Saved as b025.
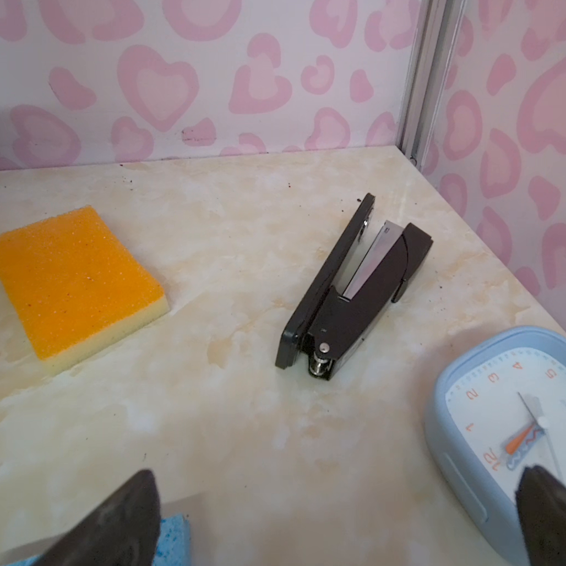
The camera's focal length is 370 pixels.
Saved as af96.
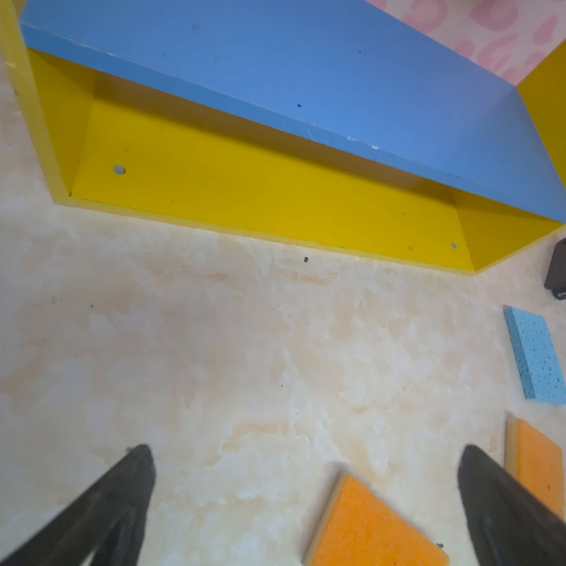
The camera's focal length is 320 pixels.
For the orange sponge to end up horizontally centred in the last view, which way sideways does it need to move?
left
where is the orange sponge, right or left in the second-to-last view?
left
